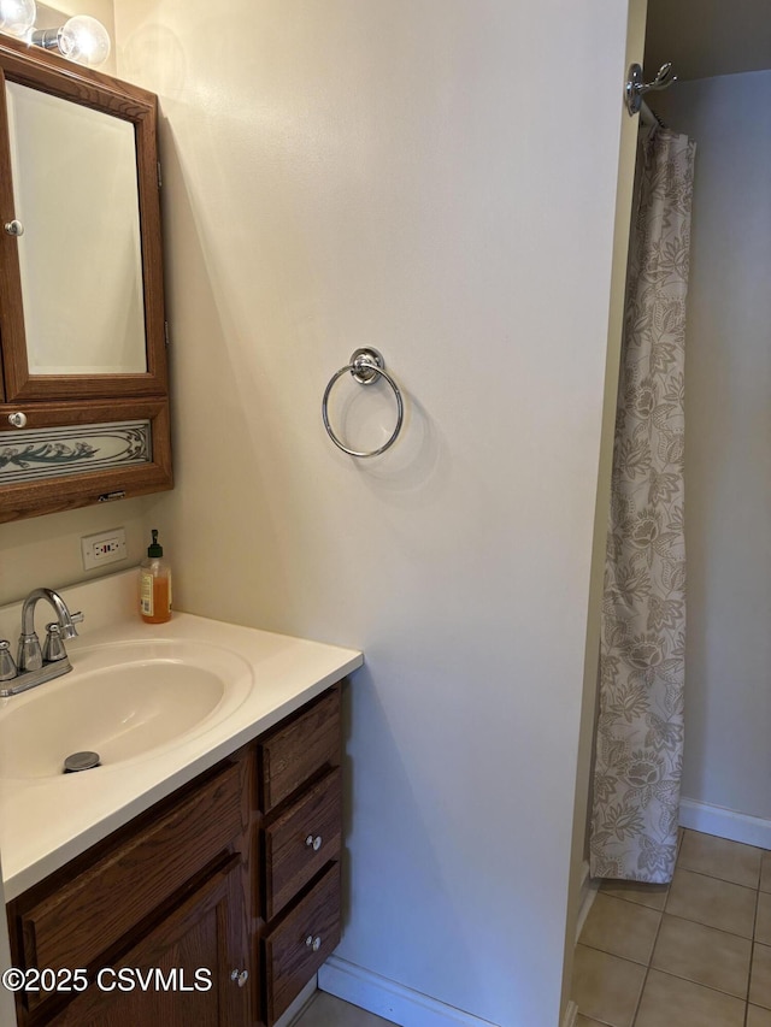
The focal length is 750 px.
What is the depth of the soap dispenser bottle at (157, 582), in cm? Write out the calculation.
Opposite edges: (155, 529), (155, 624)
True span ≈ 21.2 cm
Apparent span = 624 − 529 = 95 px
Depth = focal length × true span ÷ apparent span = 750 × 21.2 ÷ 95 = 167.4 cm
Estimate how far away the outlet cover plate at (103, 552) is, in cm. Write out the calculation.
Opposite edges: (81, 554), (126, 544)
True span ≈ 10.2 cm
Apparent span = √((126 − 81)² + (554 − 544)²) = 46 px
Depth = focal length × true span ÷ apparent span = 750 × 10.2 ÷ 46 = 166.3 cm
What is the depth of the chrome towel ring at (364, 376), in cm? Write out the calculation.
Opposite edges: (363, 347), (362, 460)
True span ≈ 21.5 cm
Apparent span = √((363 − 362)² + (460 − 347)²) = 113 px
Depth = focal length × true span ÷ apparent span = 750 × 21.5 ÷ 113 = 142.7 cm
